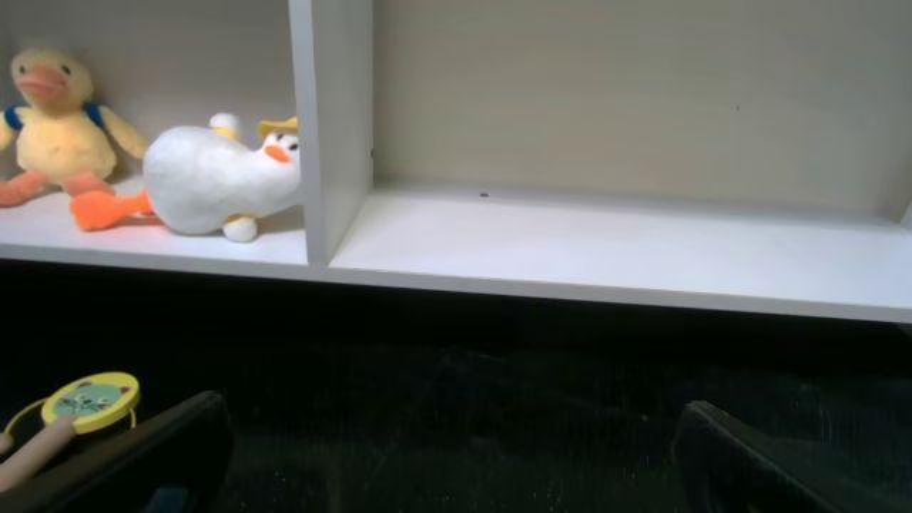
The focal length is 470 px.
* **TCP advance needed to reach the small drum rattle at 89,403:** 0.133 metres
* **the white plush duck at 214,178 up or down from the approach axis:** down
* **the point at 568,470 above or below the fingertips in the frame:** below
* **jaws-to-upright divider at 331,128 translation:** 0.085 metres to the left, 0.005 metres up, 0.235 metres forward
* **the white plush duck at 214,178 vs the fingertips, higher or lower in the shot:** higher
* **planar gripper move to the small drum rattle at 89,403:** 0.229 metres to the left, 0.140 metres down
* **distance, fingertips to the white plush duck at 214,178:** 0.274 metres
